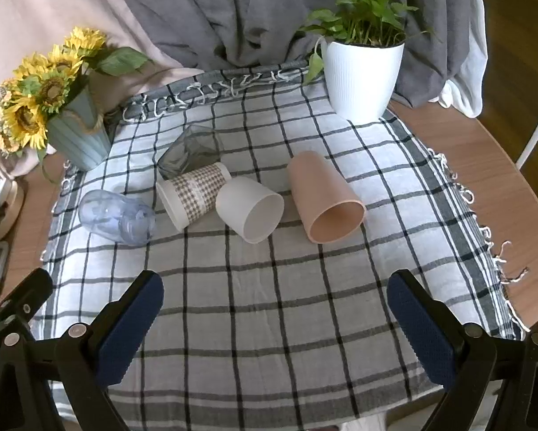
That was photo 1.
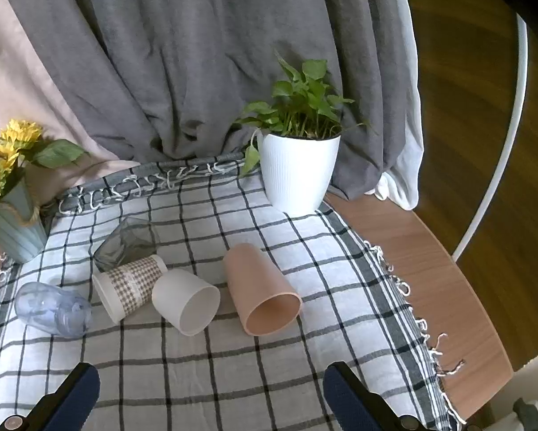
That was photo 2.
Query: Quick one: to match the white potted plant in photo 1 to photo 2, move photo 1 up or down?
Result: Down
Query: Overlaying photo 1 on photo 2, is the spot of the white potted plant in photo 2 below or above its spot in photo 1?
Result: Below
